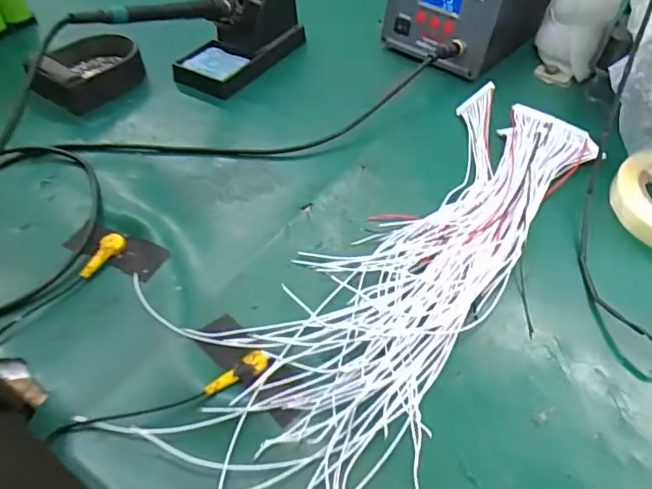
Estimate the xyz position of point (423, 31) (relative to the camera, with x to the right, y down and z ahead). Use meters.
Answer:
(0.108, -0.234, 0.575)

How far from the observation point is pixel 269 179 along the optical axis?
47.6 centimetres

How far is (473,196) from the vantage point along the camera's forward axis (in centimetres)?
44.1

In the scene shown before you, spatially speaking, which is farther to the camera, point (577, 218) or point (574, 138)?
point (574, 138)

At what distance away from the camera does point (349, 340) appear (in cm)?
35.7

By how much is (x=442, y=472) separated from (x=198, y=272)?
22.0 cm

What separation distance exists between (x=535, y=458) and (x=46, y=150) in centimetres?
47.9

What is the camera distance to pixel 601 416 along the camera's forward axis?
1.077ft

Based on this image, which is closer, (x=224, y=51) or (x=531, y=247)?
(x=531, y=247)

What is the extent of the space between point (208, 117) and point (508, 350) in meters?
0.36

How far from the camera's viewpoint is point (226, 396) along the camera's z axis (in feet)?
1.10

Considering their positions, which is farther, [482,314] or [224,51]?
[224,51]

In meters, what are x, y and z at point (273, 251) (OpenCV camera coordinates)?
(-0.040, 0.005, 0.416)

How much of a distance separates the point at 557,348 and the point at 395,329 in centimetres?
11.4

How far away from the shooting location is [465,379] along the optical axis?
0.35 m

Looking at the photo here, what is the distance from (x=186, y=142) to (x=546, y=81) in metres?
0.39

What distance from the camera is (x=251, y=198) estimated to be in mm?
461

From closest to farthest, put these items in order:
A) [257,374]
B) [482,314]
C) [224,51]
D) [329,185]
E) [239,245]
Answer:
[257,374] < [482,314] < [239,245] < [329,185] < [224,51]

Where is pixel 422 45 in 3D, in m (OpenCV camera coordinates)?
(0.108, -0.222, 0.584)

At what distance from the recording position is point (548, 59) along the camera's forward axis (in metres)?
0.58

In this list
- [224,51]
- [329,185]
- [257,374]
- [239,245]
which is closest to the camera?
[257,374]

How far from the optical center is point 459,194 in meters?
0.45

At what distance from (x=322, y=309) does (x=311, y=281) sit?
0.084 ft
